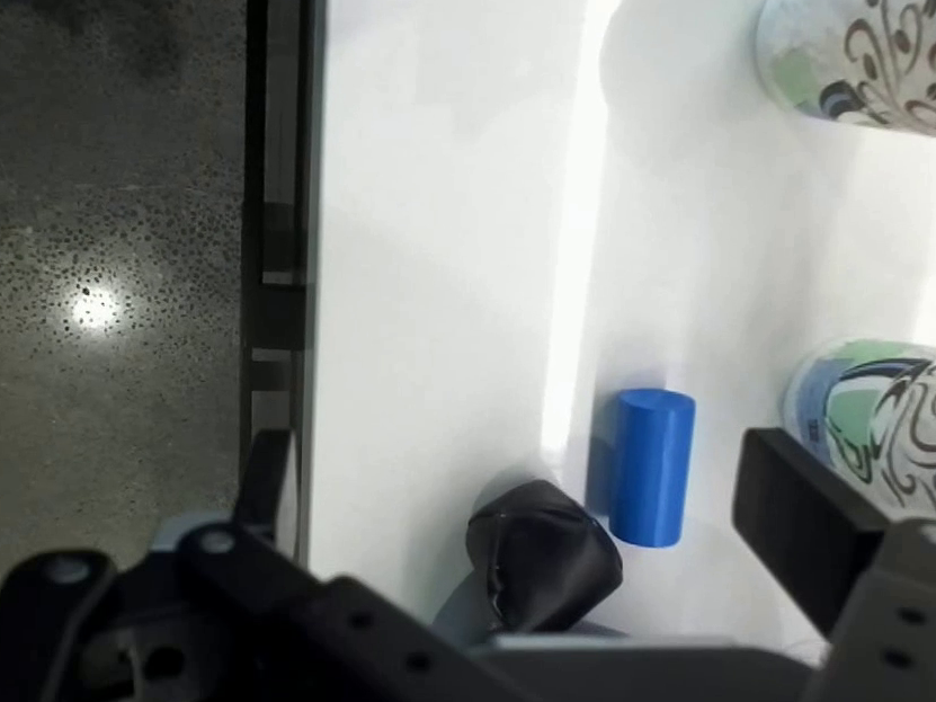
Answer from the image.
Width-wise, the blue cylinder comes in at 1.2 inches.
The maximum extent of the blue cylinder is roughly 2.7 inches.
